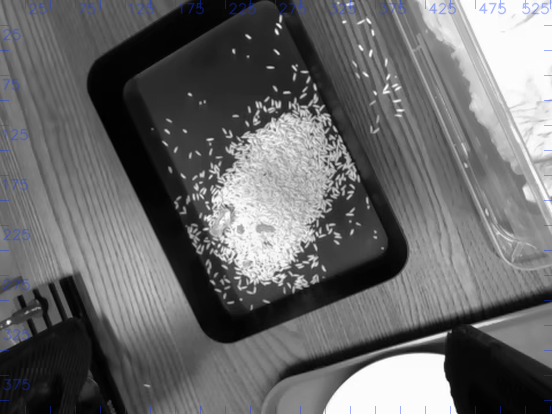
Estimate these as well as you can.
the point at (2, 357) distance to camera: 69 mm
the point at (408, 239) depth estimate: 326 mm
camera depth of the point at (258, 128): 336 mm
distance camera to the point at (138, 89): 352 mm
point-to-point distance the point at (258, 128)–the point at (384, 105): 111 mm
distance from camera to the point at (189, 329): 364 mm
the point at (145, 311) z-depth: 370 mm
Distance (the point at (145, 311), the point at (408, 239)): 261 mm
